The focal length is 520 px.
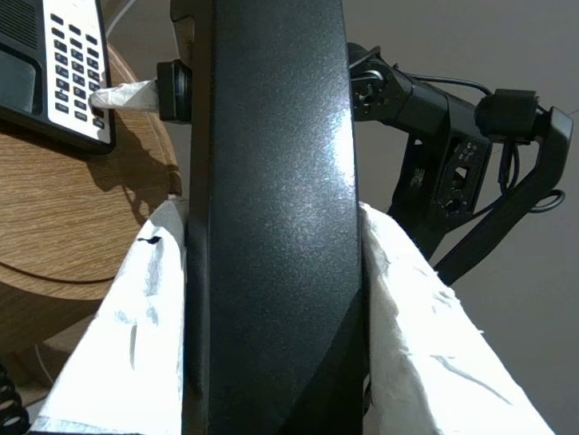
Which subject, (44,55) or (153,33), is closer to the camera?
(44,55)

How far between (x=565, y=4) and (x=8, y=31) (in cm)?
75.3

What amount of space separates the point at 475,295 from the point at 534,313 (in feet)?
0.299

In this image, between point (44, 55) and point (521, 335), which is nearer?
point (44, 55)

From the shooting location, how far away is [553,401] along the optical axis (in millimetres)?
903

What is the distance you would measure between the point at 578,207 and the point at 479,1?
0.348 m

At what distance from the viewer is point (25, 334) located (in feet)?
1.375

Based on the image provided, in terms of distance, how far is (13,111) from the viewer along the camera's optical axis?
41.9 centimetres

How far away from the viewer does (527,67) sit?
32.97 inches

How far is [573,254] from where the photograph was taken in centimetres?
85.7

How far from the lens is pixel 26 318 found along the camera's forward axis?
402 millimetres

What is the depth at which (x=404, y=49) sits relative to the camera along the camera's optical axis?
89.6 centimetres

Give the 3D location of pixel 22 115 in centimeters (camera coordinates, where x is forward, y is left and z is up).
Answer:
(42.8, 23.2, 8.9)

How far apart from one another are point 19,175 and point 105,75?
0.164 metres

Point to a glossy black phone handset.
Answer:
(269, 189)

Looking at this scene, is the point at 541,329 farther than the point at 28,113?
Yes

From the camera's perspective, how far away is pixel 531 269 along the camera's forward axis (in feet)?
2.893

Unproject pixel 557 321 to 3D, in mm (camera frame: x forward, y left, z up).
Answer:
(881, -428, -168)
